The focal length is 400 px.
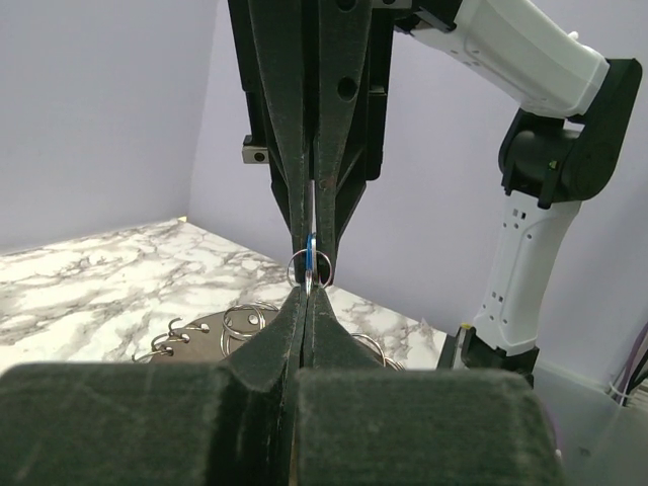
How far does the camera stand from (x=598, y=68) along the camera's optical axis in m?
0.34

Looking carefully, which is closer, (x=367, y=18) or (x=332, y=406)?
(x=332, y=406)

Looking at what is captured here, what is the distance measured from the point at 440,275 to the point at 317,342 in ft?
2.59

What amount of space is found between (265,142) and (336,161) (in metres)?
0.07

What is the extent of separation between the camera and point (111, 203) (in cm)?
83.1

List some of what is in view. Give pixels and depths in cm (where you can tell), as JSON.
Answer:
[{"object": "small ring", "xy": [297, 269]}, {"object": "blue key", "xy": [309, 246], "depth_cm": 16.2}]

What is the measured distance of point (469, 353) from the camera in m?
0.52

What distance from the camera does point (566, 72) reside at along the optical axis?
332mm

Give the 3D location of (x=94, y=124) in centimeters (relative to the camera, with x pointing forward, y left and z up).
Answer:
(73.0, 43.1, 23.0)

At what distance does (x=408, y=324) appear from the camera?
80.3 cm

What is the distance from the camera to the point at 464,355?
0.53m

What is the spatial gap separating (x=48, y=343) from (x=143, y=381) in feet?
1.90

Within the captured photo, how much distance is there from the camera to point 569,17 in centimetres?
65.5

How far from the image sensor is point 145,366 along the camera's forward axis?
0.112 feet

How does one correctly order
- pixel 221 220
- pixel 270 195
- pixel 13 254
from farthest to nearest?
1. pixel 221 220
2. pixel 270 195
3. pixel 13 254

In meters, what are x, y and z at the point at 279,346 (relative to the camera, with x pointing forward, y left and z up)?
(0.090, 0.011, -0.023)

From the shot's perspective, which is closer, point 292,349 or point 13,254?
point 292,349

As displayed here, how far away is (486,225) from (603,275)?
0.733 ft
